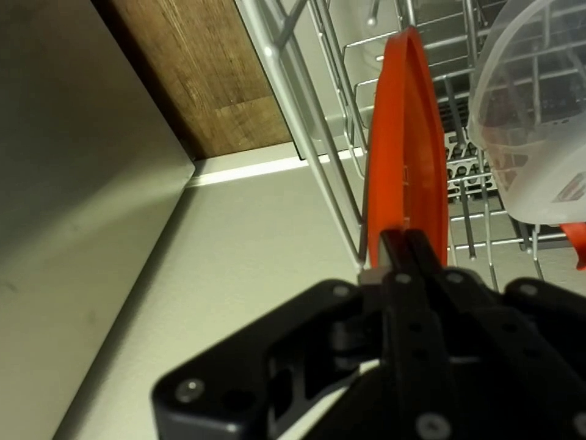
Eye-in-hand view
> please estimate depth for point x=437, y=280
5.0 inches
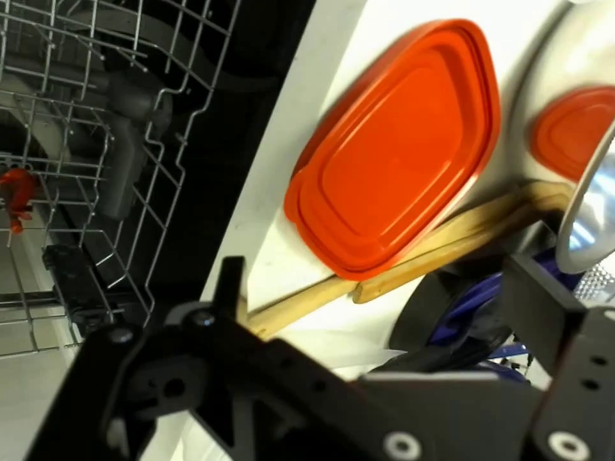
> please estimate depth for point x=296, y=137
10.7 inches
